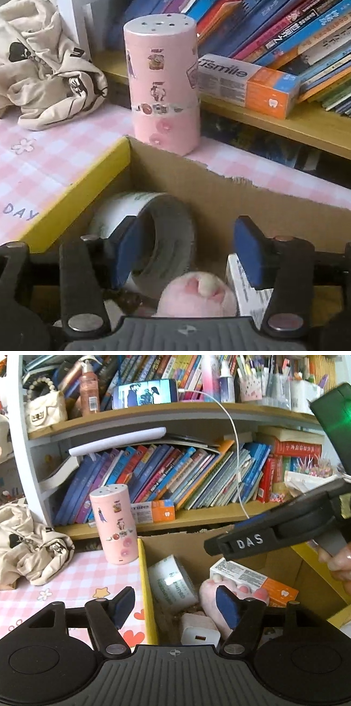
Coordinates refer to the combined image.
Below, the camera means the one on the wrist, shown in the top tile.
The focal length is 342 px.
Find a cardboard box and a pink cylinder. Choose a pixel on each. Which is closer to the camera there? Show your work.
Cardboard box: at (287, 209), depth ≈ 23.0 cm
Pink cylinder: at (161, 85), depth ≈ 37.1 cm
Comparison: 23.0 < 37.1
Closer to the camera: cardboard box
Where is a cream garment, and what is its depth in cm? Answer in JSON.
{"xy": [32, 66], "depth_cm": 49.7}
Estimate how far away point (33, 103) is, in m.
0.504
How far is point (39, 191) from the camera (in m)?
0.394
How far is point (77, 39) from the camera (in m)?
0.518
